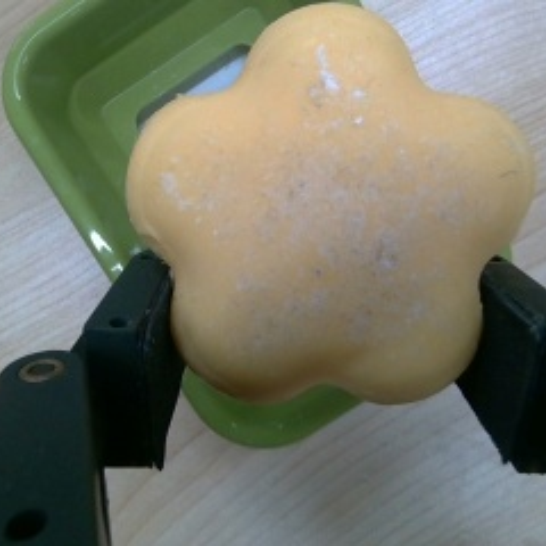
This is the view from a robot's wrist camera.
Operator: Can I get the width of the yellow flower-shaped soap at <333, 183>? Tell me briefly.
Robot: Close to 0.063 m.
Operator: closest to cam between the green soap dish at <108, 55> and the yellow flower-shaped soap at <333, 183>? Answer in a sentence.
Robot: It's the yellow flower-shaped soap.
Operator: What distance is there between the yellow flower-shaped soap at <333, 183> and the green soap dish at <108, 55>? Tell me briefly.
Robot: Around 0.109 m.
